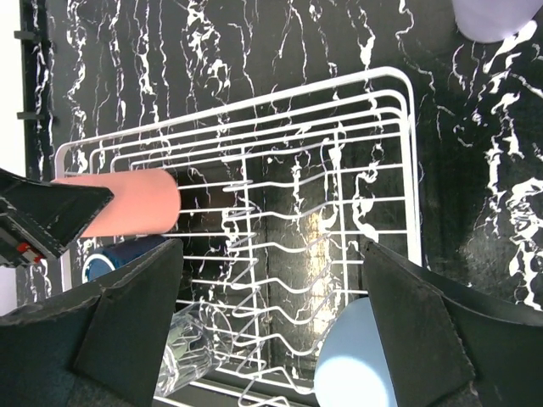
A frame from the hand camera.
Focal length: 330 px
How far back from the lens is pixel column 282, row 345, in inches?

15.4 in

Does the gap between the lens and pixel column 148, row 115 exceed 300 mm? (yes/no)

yes

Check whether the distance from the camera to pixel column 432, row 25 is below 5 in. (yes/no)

no

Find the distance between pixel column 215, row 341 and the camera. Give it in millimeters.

434 mm

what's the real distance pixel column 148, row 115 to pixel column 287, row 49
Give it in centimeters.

23.0 cm

